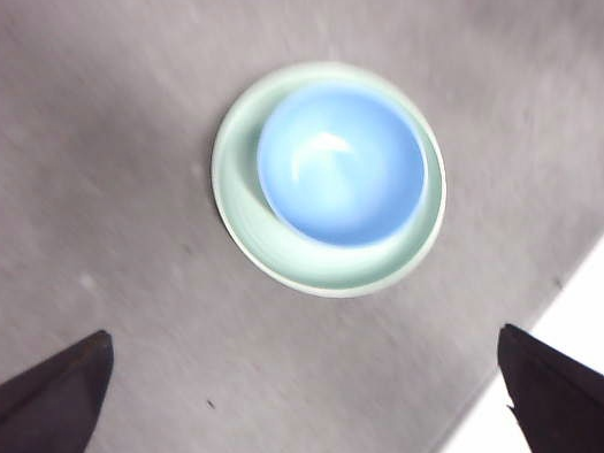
How wide does the green plate measure, in millimeters?
210 mm
Find the true width of the blue bowl. Answer in millimeters.
136 mm
What's the spatial distance between the green plate near [318, 268] and the blue bowl near [341, 153], in millimeters?
109 mm
